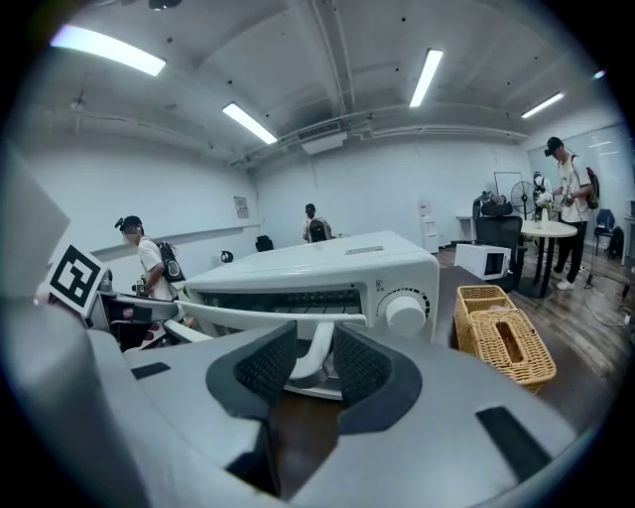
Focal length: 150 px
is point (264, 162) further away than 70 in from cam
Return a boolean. true
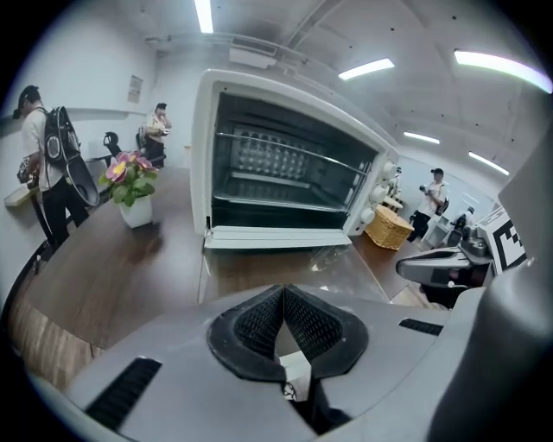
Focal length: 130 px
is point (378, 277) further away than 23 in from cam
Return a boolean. false
